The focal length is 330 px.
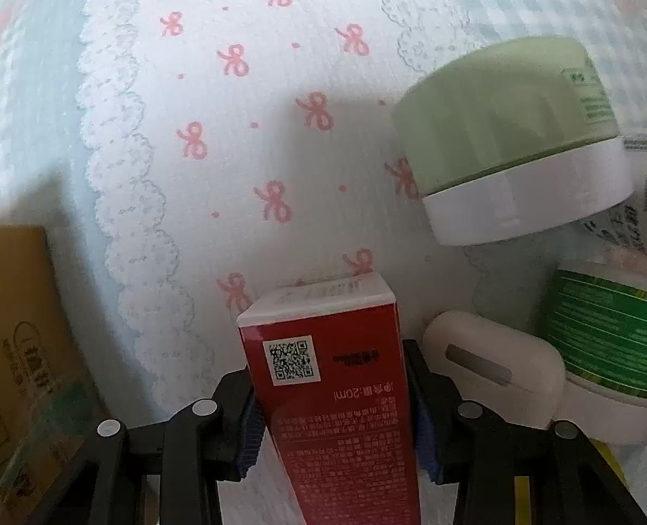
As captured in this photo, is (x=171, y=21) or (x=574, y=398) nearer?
(x=574, y=398)

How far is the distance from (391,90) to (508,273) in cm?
9.7

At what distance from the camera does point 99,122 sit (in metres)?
0.133

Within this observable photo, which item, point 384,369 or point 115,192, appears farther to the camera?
point 115,192

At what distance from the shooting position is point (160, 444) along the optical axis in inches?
2.61

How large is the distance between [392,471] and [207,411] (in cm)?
5.7

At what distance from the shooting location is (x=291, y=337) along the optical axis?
8.3cm

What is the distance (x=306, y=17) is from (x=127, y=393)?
0.680 ft

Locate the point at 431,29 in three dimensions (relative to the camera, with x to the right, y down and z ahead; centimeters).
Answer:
(5.1, -11.4, 12.7)

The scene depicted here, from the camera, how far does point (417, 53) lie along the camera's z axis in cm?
12.8

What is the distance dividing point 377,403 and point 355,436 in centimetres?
1.3

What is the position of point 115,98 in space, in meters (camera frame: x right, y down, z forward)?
(-0.108, -0.084, 0.132)

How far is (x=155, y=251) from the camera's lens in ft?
0.449

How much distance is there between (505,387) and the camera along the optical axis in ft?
0.293

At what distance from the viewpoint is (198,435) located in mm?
66

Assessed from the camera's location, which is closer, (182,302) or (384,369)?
(384,369)

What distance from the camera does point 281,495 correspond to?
5.66 inches

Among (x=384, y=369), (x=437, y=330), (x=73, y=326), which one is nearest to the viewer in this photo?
(x=384, y=369)

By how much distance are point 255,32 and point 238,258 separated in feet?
0.356

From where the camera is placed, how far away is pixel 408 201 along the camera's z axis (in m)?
0.133

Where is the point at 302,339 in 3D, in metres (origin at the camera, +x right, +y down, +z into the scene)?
(-0.005, 0.019, 0.082)

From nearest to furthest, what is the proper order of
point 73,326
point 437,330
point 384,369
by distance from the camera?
point 384,369
point 437,330
point 73,326

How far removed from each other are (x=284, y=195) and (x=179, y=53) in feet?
0.311
